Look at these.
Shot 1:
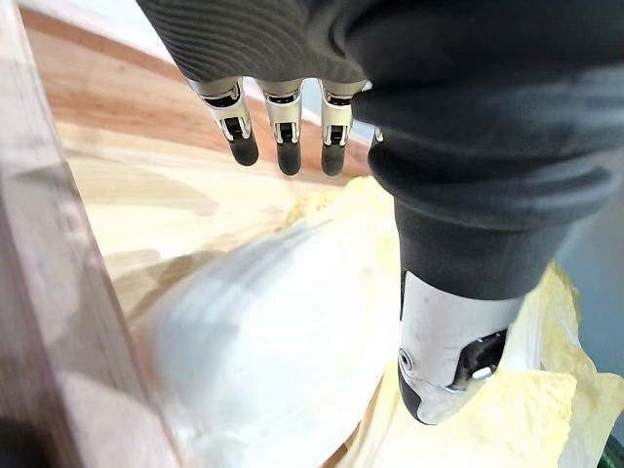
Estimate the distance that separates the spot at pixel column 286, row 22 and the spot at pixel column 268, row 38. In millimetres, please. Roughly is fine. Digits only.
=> 9
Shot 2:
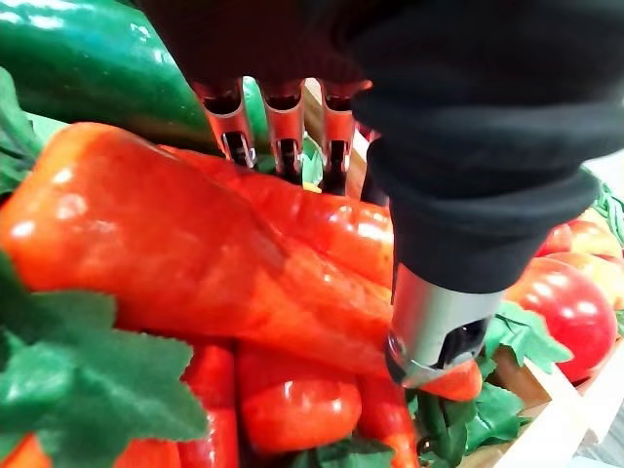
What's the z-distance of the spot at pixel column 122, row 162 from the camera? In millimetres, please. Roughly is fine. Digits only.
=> 69
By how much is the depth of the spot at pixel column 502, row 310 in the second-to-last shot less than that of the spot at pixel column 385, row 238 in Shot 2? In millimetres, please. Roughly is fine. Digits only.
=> 40
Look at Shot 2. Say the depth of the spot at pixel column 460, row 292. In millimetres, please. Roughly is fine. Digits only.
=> 66
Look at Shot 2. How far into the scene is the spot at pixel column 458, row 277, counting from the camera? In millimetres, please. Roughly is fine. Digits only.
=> 63
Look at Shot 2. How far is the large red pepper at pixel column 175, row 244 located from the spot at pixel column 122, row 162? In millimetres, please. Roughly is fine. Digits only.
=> 22
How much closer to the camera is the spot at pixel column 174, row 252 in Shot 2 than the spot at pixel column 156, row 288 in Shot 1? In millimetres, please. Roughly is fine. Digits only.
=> 89
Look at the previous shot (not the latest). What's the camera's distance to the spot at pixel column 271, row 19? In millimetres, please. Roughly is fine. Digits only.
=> 64
